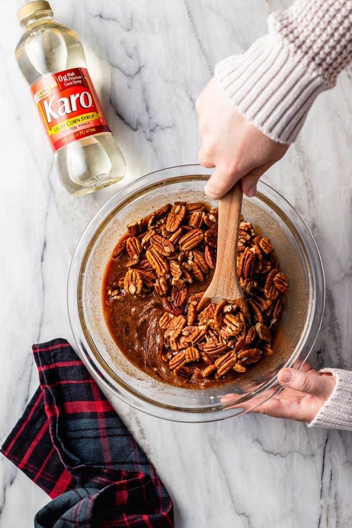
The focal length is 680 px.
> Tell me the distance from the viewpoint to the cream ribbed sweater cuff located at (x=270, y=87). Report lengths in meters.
~0.536 meters
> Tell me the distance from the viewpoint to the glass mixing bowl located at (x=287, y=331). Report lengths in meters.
~0.701 meters
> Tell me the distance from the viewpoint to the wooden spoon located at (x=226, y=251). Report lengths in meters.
~0.646 meters
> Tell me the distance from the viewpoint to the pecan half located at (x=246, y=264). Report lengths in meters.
~0.687 meters
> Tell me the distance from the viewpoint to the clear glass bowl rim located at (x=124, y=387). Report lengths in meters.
~0.699 meters
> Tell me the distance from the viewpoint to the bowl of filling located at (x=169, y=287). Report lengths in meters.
~0.697 meters
